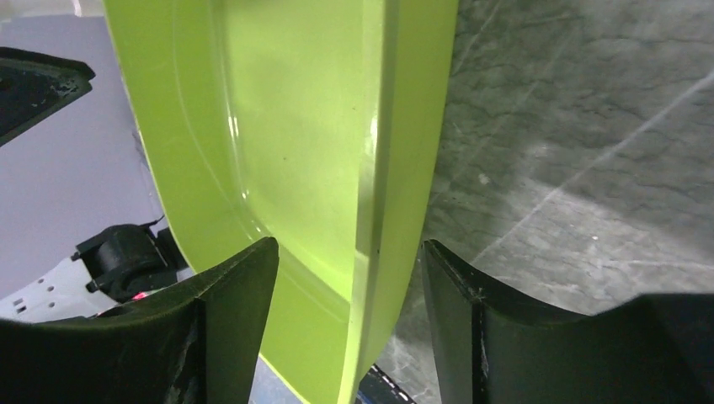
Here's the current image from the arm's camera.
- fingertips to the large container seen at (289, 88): 172 mm
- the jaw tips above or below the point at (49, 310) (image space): above
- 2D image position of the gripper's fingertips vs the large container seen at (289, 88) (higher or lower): lower
